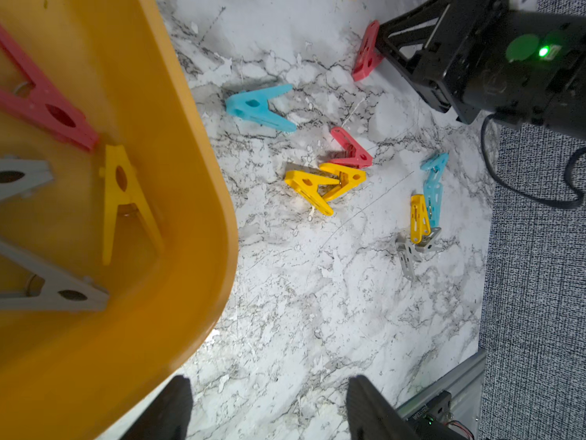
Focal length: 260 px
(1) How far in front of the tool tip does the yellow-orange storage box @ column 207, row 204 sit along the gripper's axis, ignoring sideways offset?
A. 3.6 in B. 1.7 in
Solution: B
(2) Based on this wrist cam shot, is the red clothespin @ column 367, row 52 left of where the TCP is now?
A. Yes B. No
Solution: B
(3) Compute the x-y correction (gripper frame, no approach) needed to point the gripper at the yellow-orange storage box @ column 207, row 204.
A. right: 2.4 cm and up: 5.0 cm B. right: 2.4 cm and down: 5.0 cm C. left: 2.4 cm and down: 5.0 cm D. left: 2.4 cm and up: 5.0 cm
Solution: D
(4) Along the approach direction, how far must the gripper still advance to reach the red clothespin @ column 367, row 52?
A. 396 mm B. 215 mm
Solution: B
